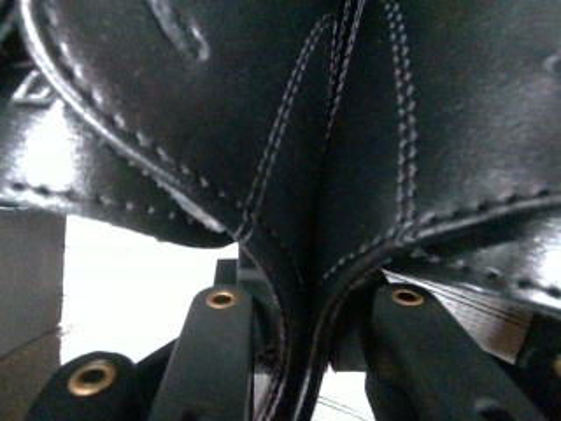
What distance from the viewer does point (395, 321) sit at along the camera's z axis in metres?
0.068

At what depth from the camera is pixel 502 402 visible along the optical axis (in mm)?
51

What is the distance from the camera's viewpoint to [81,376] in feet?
0.183

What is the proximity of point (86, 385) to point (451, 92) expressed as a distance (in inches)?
2.80

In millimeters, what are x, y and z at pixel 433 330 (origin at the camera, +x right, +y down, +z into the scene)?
(26, 20, 66)

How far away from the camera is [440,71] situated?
0.063 meters

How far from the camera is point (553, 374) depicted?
58mm

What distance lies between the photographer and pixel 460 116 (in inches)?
2.36

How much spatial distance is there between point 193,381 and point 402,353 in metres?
0.032

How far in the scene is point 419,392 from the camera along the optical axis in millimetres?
54

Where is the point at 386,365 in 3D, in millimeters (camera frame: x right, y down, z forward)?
(18, 26, 66)

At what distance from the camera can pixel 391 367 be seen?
0.209ft

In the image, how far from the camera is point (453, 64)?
0.203 feet

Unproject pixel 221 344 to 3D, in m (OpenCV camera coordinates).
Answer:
(-0.010, 0.022, 0.062)
